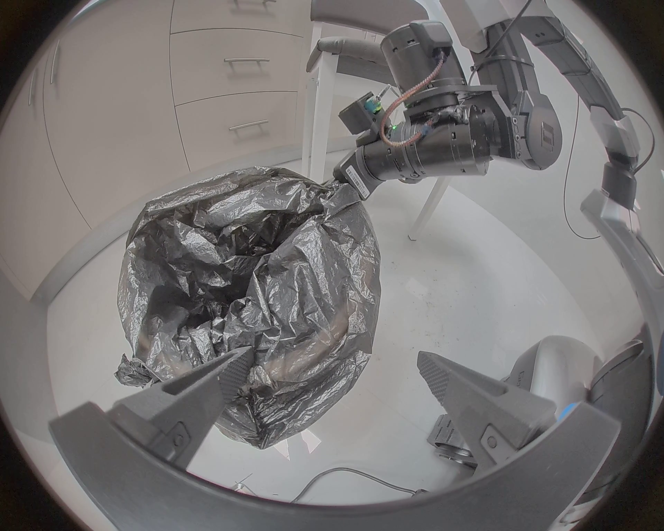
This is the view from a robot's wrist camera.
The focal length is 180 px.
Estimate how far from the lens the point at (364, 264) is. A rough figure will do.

Roughly 5 inches from the viewpoint.

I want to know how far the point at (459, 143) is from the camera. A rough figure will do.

Approximately 4 inches.

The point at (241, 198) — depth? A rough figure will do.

Its depth is about 5 inches.

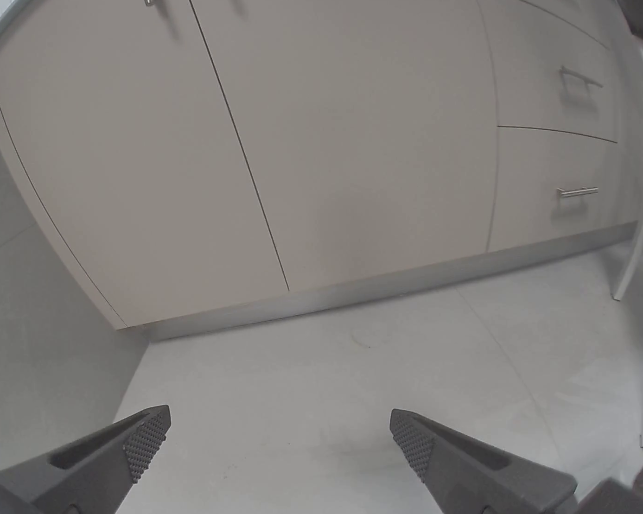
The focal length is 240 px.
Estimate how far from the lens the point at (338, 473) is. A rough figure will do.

Roughly 9 inches from the viewpoint.

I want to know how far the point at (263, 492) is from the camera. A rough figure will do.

Approximately 9 inches.

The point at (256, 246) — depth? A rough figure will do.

Its depth is about 14 inches.

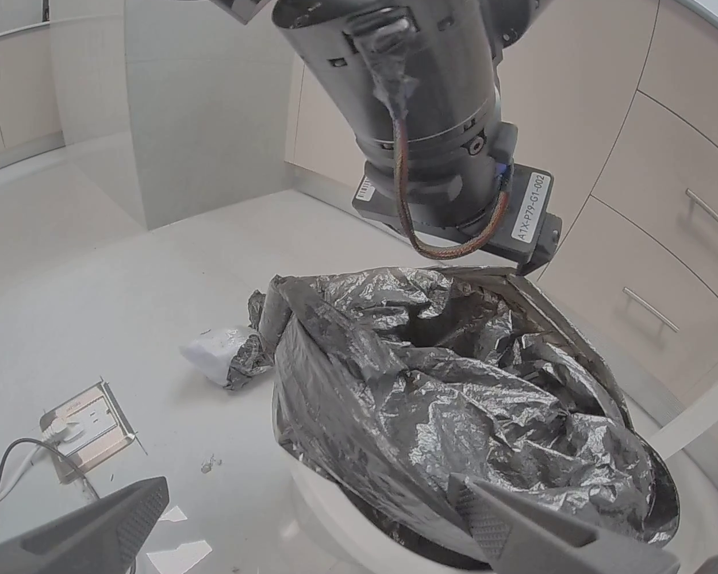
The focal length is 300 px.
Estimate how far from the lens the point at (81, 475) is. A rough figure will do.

Roughly 8 inches from the viewpoint.

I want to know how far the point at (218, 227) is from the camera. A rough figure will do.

Approximately 28 inches.

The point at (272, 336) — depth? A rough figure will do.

Its depth is about 6 inches.

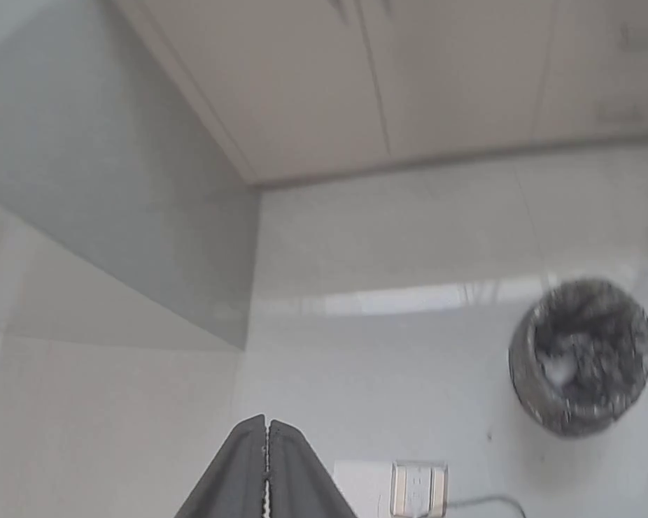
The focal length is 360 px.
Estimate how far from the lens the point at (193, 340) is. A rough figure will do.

Roughly 33 inches from the viewpoint.

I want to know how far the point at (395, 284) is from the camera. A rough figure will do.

Approximately 37 inches.

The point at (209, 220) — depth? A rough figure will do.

Its depth is about 32 inches.

